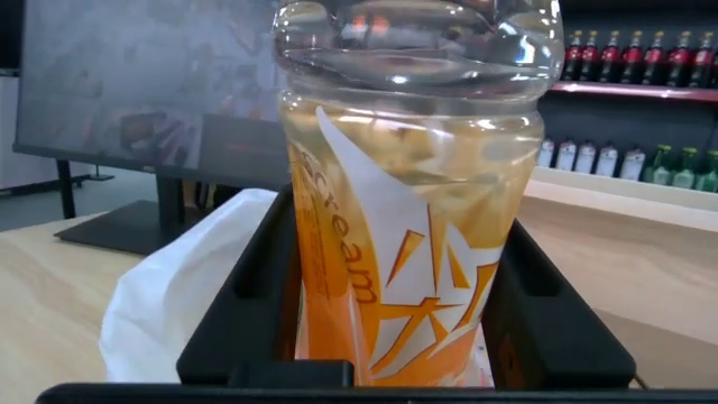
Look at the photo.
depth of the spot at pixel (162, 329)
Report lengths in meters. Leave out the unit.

0.269

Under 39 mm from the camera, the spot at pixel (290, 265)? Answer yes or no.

no

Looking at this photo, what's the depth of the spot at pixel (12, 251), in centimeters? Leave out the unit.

53.7

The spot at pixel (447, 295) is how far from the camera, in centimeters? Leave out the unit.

8.5

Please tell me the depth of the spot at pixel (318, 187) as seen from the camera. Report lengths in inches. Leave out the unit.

3.1

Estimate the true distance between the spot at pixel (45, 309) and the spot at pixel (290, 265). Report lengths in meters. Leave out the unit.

0.479

